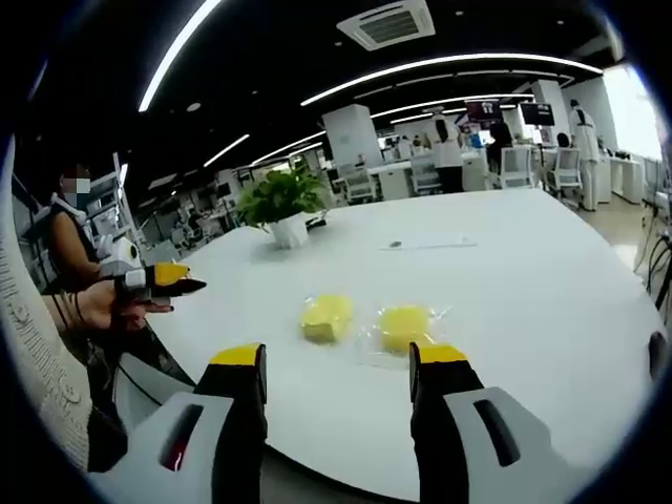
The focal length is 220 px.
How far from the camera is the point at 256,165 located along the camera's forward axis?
5.532m

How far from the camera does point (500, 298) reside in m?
0.318

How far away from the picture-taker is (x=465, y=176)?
252.2 centimetres

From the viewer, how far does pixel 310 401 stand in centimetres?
26.0

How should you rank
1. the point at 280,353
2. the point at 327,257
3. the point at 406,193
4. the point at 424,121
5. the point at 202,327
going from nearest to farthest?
the point at 280,353
the point at 202,327
the point at 327,257
the point at 406,193
the point at 424,121

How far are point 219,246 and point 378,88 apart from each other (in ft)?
17.430

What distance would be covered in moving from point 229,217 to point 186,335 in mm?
5401

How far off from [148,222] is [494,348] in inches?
261.46

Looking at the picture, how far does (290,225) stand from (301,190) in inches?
5.74

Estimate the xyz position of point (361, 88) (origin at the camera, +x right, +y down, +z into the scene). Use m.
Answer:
(0.598, -3.898, 4.366)

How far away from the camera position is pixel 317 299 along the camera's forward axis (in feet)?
1.427

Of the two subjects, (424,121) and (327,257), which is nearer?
(327,257)

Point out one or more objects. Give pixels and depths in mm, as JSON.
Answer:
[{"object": "rounder block", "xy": [404, 326], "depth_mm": 305}, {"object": "squarer block", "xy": [327, 316], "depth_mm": 379}, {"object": "table", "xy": [525, 273], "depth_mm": 339}, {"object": "potted green plant", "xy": [280, 205], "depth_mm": 797}]

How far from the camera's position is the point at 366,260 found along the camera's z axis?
622 mm

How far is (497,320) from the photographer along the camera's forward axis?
279 millimetres

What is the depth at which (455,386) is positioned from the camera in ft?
0.202

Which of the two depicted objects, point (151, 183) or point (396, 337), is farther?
point (151, 183)

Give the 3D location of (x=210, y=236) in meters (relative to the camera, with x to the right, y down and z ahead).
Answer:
(-3.297, -0.306, 5.108)
